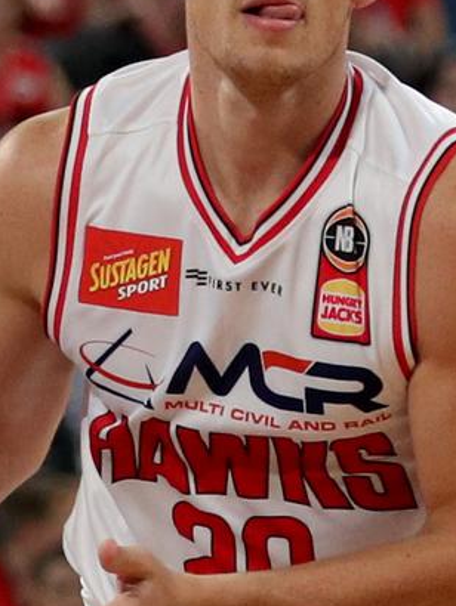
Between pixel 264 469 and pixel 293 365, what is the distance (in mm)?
207

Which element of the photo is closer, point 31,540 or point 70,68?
point 31,540

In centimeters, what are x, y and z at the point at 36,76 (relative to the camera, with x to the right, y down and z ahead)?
(-77, -91, 1807)

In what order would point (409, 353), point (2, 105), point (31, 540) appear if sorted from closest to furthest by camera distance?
1. point (409, 353)
2. point (31, 540)
3. point (2, 105)

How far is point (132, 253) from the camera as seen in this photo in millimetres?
7199

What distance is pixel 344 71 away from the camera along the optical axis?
23.8ft

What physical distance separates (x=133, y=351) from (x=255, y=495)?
12.1 inches

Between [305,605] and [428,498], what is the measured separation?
1.18 ft

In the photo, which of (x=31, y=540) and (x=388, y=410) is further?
(x=31, y=540)

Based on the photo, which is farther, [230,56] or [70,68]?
[70,68]

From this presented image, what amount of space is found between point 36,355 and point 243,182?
62 centimetres

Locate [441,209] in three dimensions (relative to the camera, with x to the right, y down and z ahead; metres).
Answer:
(0.32, -0.14, 6.77)

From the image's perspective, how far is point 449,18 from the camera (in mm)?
21634

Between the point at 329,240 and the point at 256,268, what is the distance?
13cm

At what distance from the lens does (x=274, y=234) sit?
703 cm

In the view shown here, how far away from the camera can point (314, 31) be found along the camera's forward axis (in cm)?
688

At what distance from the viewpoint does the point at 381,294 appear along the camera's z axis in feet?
22.3

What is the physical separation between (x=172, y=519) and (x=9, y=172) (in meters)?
0.67

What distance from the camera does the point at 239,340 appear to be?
697cm

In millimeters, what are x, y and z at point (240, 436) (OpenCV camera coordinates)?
(19, 207, 6963)

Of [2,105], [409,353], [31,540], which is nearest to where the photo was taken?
[409,353]

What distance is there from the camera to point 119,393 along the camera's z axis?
719 centimetres

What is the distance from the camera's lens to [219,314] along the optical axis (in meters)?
6.99
